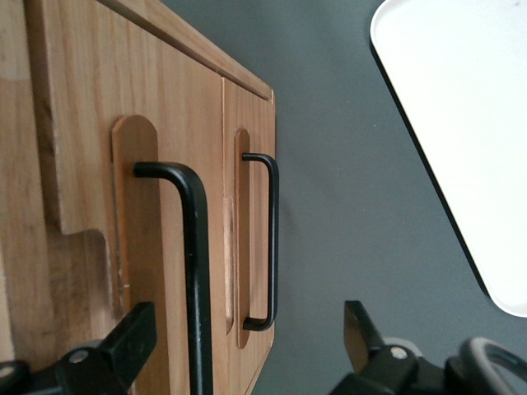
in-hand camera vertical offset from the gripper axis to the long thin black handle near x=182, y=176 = 6.4 centimetres up
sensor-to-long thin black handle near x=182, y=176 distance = 13.6 centimetres
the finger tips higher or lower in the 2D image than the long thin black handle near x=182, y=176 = lower
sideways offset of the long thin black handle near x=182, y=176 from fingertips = 2.7 centimetres to the left
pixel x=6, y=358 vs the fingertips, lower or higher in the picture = lower
